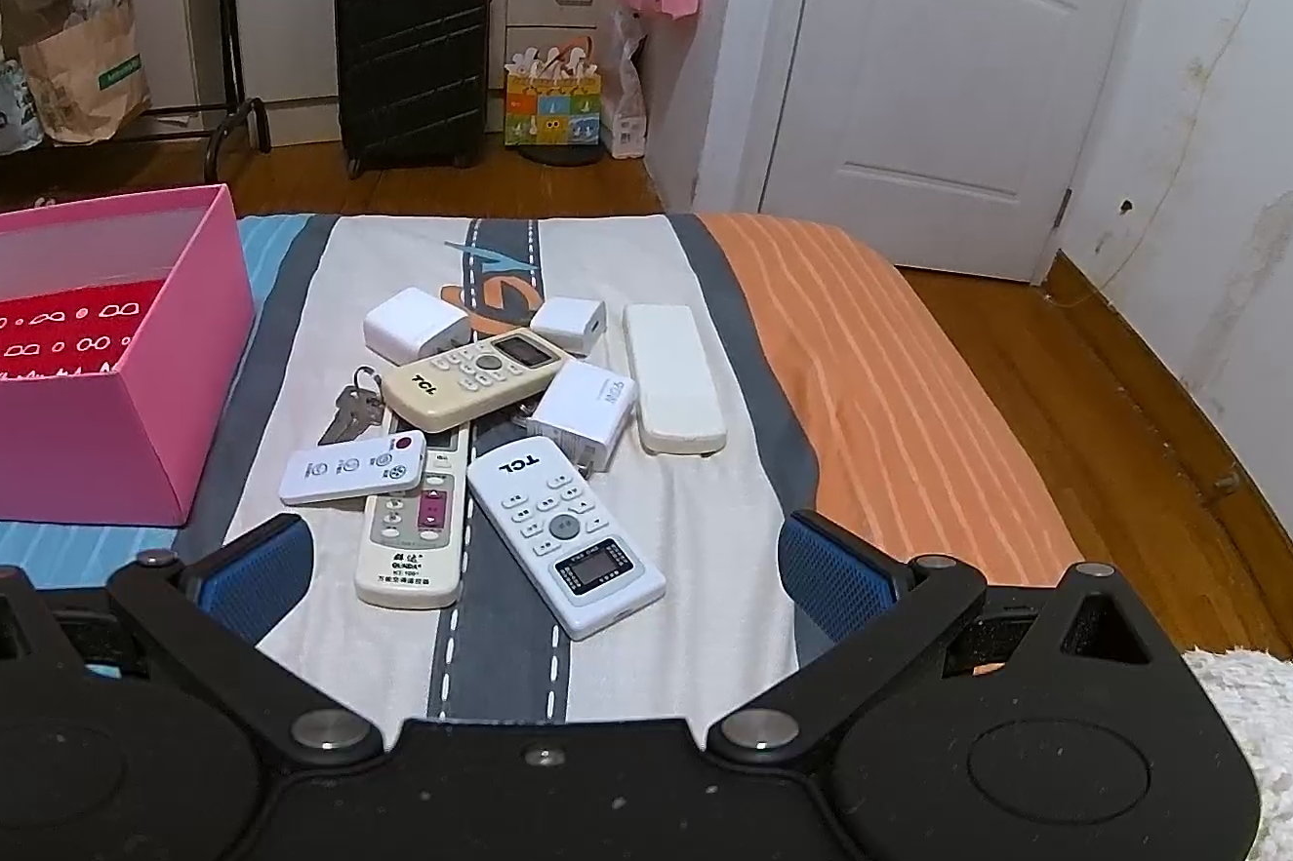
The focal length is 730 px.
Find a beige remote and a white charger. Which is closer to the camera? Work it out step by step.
Beige remote: pixel (446, 389), depth: about 41.7 cm
White charger: pixel (414, 324), depth: about 47.1 cm
Comparison: 41.7 < 47.1
Closer: beige remote
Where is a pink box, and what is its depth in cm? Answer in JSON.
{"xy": [115, 447], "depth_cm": 31.4}
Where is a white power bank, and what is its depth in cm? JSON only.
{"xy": [679, 403], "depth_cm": 43.9}
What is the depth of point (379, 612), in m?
0.33
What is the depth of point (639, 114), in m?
1.82
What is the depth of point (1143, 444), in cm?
111.6
